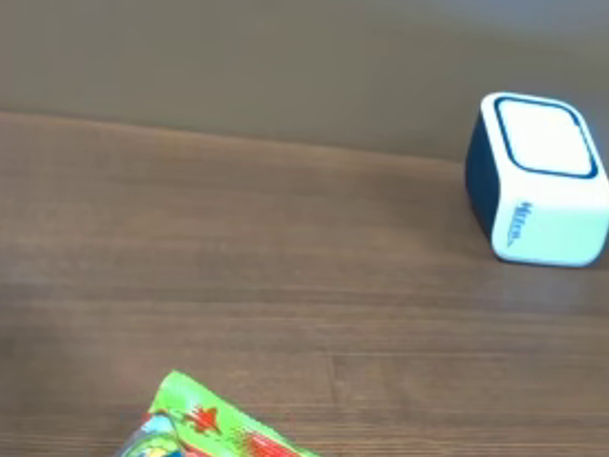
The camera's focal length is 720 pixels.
In this image, is the spot at pixel [292, 151] over 55 inches away from the camera? Answer yes or no. No.
Which one is closer up, the spot at pixel [310, 142] or the spot at pixel [327, 413]? The spot at pixel [327, 413].
Between the spot at pixel [433, 208] and the spot at pixel [292, 151], what's the distance? Report lengths in inches. 5.3 inches.
i need the depth for the spot at pixel [455, 411]
Report lengths in inches. 14.6 inches.
what is distance of the spot at pixel [433, 208] to the camera
Report lengths in inches. 22.4 inches.
At what distance from the camera does the spot at pixel [393, 319] appear? Report lengths in inches. 17.1 inches.
how far between the spot at pixel [455, 411] and the spot at pixel [393, 319]
Report lengths in inches. 3.2 inches.
Along the viewing direction, how far away is the spot at pixel [455, 155]? Report lengths in inches. 26.0 inches.
